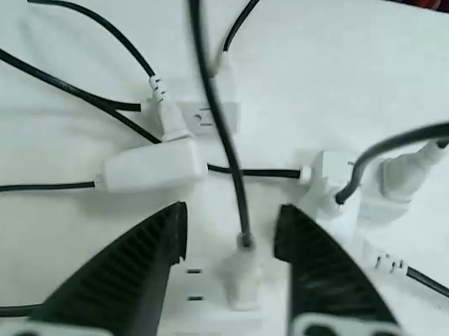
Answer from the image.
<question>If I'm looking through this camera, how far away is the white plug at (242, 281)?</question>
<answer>The estimated depth of the white plug at (242, 281) from the camera is 19.4 centimetres.</answer>
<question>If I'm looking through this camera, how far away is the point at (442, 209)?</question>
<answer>The estimated depth of the point at (442, 209) from the camera is 21.7 centimetres.</answer>
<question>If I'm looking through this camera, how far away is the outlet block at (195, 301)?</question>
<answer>The estimated depth of the outlet block at (195, 301) from the camera is 18.9 centimetres.</answer>
